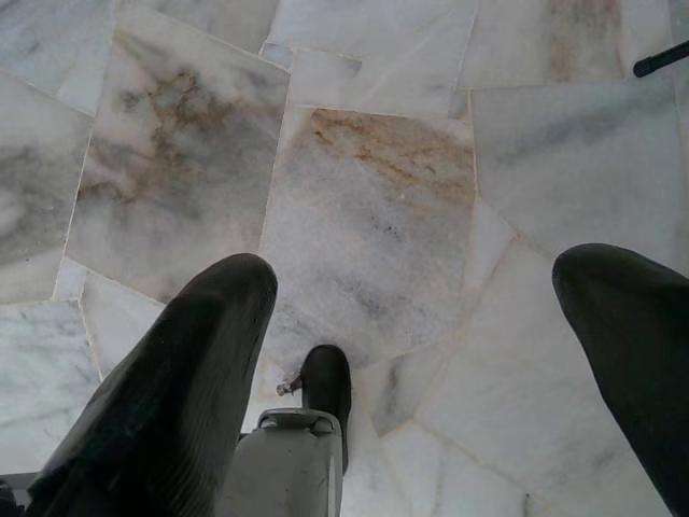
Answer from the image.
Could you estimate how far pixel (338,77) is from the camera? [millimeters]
Looks like 682mm.
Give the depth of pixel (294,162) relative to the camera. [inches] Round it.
Its depth is about 27in.
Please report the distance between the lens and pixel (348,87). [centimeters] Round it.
68cm.
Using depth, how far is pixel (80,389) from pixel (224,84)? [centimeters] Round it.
About 52cm, straight-line.
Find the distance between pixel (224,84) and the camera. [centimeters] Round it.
69cm from the camera.
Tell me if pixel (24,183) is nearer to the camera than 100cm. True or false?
True
